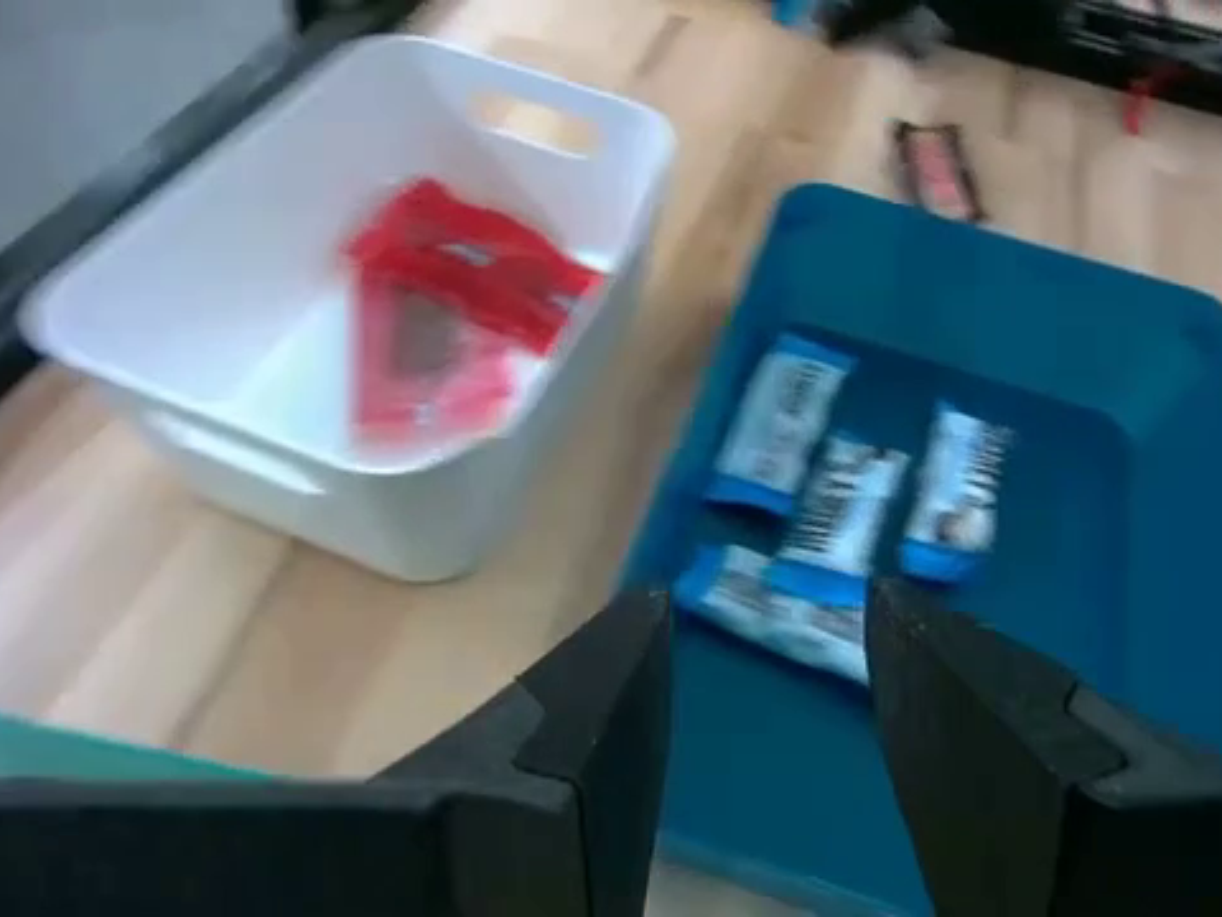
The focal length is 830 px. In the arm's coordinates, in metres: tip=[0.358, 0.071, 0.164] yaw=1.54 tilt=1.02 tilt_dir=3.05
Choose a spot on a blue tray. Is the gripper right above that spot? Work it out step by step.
Blue tray: at (1083, 352)
Spot straight below the gripper: (675, 882)
Error right in the image: about 0.166 m
Error up in the image: about 0.199 m
Image right, in the arm's axes = (cos(yaw), sin(yaw)) = (cos(1.54), sin(1.54)) = (0.031, 1.000)
Image up, in the arm's axes = (-sin(yaw), cos(yaw)) = (-1.000, 0.031)
Move = error right * image right + error up * image up = 0.166 * (0.031, 1.000) + 0.199 * (-1.000, 0.031) = (-0.194, 0.172) m
Goal = tip + move = (0.358, 0.071) + (-0.194, 0.172) = (0.164, 0.243) m
Length of the move = sqrt((-0.194)^2 + 0.172^2) = 0.259 m
Lined up (within 0.02 m)? 0.259 >= 0.02, so no
